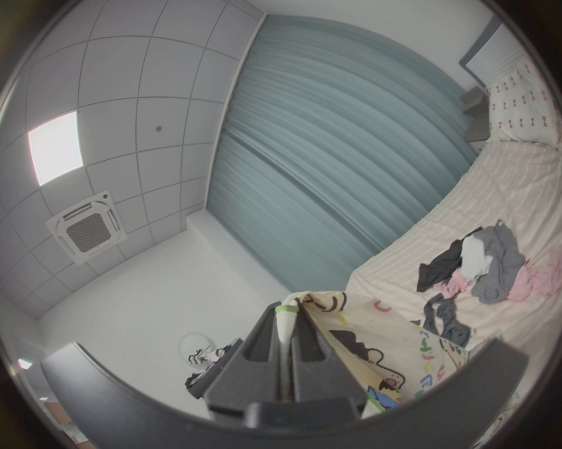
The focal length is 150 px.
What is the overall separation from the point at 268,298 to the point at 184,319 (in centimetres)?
138.1

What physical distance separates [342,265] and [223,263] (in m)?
1.853

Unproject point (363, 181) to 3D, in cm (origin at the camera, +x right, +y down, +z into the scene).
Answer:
(77.4, -40.0, 127.9)

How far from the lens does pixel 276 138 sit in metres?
1.561

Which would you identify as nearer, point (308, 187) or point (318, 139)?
point (318, 139)

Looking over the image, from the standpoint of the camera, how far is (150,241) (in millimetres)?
2208

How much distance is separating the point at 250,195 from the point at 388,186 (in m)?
1.702

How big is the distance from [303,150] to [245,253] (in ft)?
6.398

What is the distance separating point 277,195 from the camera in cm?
186.5

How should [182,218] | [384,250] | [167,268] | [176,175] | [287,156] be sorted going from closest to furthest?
[384,250]
[287,156]
[176,175]
[167,268]
[182,218]

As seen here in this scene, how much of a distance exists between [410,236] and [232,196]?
2.303 meters

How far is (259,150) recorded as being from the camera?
5.712ft

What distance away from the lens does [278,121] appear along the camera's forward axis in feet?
4.789

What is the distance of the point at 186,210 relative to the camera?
2.562 m

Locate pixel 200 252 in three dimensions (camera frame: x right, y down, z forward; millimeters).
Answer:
(-1547, 539, 2697)

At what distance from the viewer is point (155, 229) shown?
2.172 metres

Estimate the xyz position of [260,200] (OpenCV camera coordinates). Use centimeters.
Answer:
(-26.6, -33.0, 205.0)

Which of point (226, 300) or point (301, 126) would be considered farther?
point (226, 300)

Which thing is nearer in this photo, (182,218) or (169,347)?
(169,347)

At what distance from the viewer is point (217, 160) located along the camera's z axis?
2.224 m

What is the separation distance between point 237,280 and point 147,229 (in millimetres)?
1765

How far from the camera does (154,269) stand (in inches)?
82.12

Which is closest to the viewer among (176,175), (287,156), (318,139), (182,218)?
(318,139)
